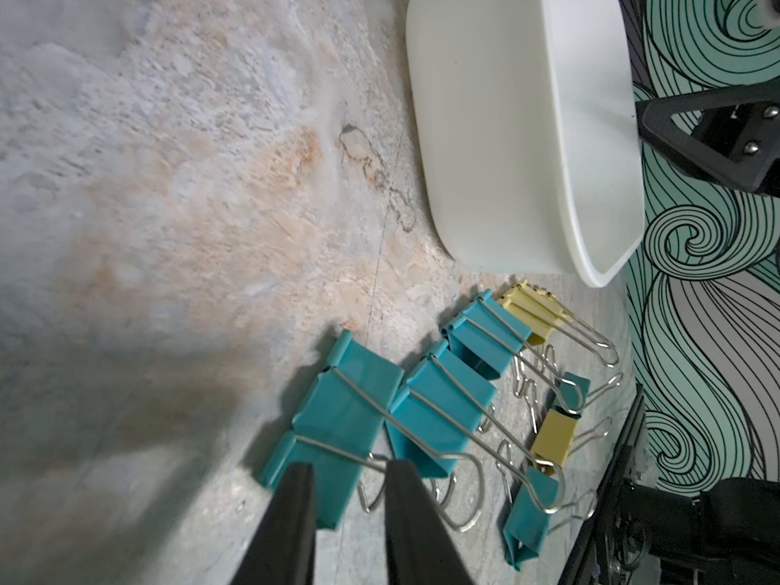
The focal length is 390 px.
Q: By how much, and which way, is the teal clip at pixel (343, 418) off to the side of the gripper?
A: 0.2 cm left.
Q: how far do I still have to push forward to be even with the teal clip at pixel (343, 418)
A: 2.4 cm.
